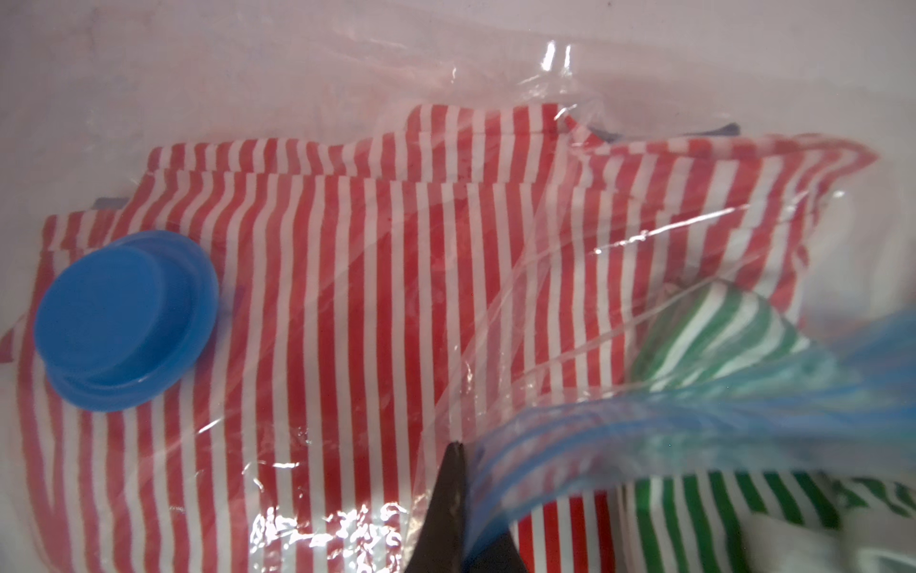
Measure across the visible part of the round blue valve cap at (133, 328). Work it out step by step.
Physical span ≈ 5.2 cm
Edge pixels: (96, 250), (164, 391)
Span in pixels = √((164 - 96)² + (391 - 250)²) = 157 px
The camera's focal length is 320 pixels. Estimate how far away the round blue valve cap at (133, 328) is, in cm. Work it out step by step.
Depth = focal length × physical span / span in pixels = 320 × 5.2 / 157 = 10.6 cm
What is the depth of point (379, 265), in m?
0.123
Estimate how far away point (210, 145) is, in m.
0.131
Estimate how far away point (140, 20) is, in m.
0.138
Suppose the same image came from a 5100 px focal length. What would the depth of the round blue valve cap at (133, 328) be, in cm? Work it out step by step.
Depth = focal length × physical span / span in pixels = 5100 × 5.2 / 157 = 168.9 cm
